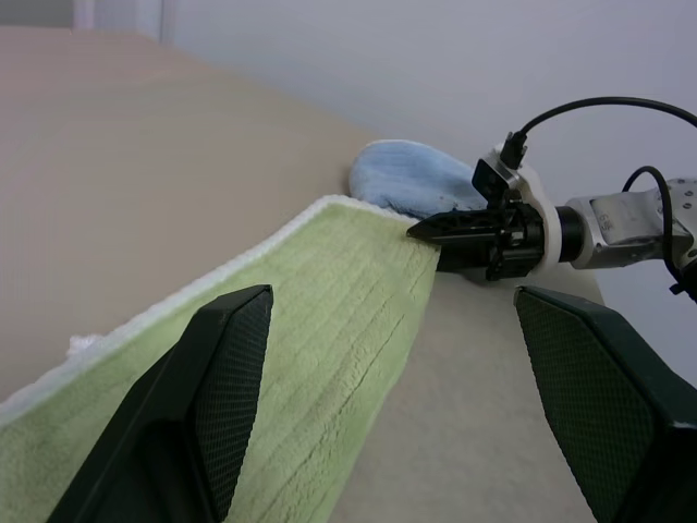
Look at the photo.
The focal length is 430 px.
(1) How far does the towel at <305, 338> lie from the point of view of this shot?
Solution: Approx. 223mm
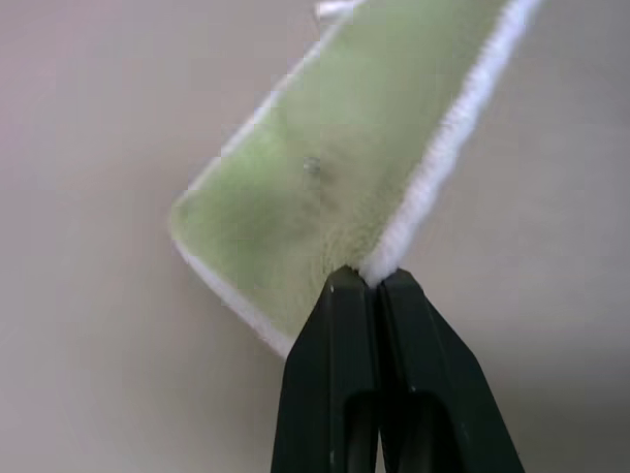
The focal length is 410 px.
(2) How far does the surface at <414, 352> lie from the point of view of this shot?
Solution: Approx. 64mm
